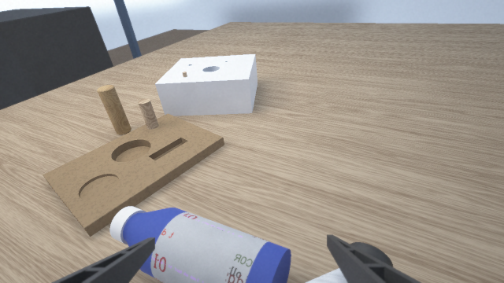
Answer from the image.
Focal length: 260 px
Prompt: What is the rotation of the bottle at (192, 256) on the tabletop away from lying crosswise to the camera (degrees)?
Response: ~26°.

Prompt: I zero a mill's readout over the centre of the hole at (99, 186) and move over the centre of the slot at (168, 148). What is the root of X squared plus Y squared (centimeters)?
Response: ~9.2 centimeters.

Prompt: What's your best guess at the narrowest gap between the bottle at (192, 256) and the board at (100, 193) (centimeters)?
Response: ~3.9 centimeters.

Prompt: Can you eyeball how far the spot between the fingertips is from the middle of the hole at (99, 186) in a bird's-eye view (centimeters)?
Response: ~21.1 centimeters.

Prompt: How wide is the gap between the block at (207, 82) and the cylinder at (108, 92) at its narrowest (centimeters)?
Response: ~5.9 centimeters.

